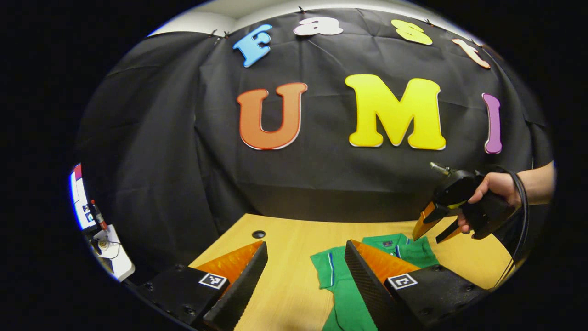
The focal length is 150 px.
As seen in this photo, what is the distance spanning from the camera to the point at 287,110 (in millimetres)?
466

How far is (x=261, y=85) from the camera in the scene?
18.49 inches

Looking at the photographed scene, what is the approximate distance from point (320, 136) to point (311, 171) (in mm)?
134

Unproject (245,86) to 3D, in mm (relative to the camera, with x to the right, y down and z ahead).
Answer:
(-192, -367, 484)

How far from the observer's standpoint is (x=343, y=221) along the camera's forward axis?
0.503 meters

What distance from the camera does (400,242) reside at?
0.307 m

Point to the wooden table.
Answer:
(285,280)

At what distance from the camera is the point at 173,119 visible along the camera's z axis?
0.404 metres

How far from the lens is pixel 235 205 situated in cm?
59.7

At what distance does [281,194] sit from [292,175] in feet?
0.314

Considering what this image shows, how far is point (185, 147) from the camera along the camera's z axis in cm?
48.4

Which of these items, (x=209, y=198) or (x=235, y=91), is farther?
(x=209, y=198)

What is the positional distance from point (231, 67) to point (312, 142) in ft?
1.785

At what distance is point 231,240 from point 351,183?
450 millimetres

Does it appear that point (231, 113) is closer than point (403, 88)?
No

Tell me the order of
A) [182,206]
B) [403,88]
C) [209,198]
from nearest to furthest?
[403,88] < [182,206] < [209,198]

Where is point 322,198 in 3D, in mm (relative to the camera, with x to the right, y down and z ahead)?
(101, 126, 497)

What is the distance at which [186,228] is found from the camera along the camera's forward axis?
1.473 feet
